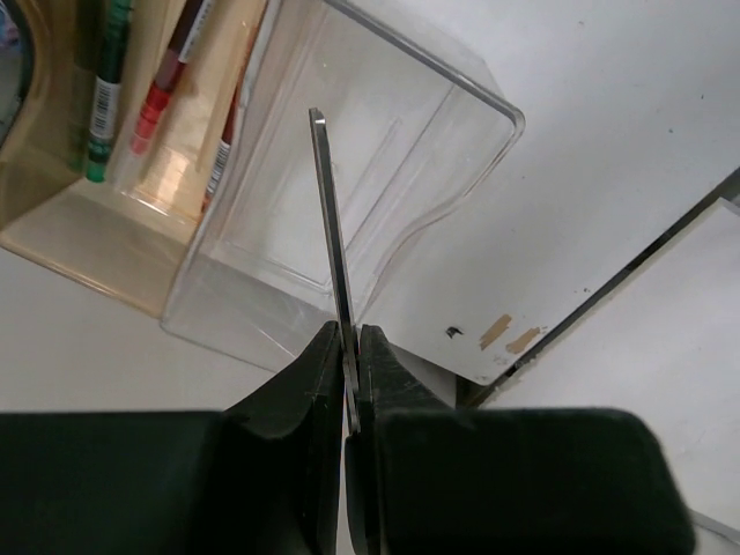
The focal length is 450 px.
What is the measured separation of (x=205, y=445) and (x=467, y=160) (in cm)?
19.5

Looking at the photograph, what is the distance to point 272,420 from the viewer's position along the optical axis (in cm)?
7.1

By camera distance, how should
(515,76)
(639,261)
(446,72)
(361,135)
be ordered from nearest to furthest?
(446,72) < (515,76) < (361,135) < (639,261)

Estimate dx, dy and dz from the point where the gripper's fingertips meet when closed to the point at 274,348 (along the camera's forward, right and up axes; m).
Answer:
(0.091, -0.047, -0.018)

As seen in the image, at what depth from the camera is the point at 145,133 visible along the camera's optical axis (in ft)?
0.697

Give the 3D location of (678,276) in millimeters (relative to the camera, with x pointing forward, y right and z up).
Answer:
(227, 154, 4)

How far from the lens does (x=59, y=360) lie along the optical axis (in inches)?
9.06

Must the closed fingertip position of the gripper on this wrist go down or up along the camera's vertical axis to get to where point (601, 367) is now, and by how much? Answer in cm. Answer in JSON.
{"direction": "down", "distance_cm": 3.4}

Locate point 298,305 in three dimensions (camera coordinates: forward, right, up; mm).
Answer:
(272, -45, -13)

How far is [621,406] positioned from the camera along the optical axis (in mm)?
291

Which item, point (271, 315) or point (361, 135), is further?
point (271, 315)

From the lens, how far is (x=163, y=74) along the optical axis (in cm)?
19.1

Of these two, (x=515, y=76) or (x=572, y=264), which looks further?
(x=572, y=264)

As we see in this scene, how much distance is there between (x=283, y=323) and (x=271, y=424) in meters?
0.191

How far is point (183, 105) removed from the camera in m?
0.208

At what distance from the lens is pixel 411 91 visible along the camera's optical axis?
192 mm

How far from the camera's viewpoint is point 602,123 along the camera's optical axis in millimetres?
190

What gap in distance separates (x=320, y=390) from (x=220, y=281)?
180mm

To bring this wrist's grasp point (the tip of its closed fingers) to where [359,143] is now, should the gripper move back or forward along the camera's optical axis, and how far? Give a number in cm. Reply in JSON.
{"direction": "forward", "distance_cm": 5.9}

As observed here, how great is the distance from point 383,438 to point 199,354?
0.855 ft

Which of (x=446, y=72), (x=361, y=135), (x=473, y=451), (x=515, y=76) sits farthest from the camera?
(x=361, y=135)

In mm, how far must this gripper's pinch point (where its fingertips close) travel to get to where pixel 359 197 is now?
97

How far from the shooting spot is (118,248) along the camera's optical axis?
226 millimetres

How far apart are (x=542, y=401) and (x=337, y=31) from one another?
250mm

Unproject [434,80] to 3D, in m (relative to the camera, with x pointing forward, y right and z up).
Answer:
(0.188, 0.025, 0.085)

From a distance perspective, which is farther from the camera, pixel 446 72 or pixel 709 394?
pixel 709 394

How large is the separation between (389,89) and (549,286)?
0.134 meters
